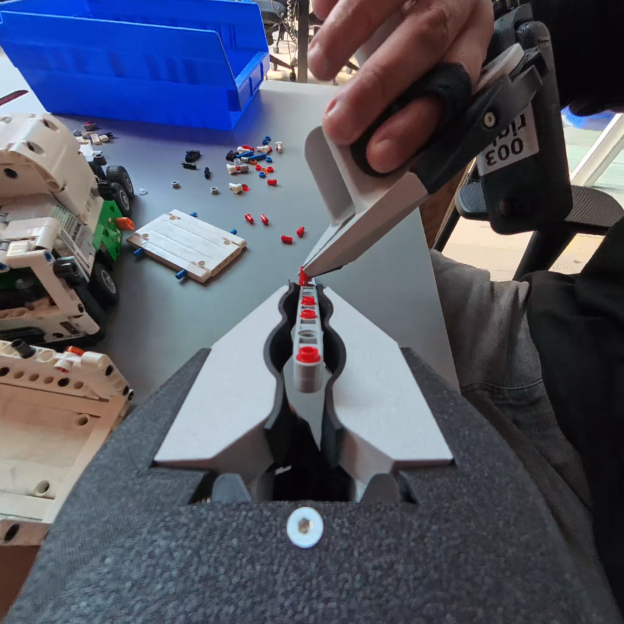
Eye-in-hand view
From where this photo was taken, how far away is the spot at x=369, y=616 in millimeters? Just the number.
39
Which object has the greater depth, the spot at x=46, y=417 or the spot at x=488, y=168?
spot at x=488, y=168
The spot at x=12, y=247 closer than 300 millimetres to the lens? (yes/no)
Yes.
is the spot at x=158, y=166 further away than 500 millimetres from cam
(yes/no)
No.
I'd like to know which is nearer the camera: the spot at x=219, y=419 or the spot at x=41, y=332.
spot at x=219, y=419
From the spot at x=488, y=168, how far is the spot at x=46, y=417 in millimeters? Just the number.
307
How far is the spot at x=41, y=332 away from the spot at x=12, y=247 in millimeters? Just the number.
50
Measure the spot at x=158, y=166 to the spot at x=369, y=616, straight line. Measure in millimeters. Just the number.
418
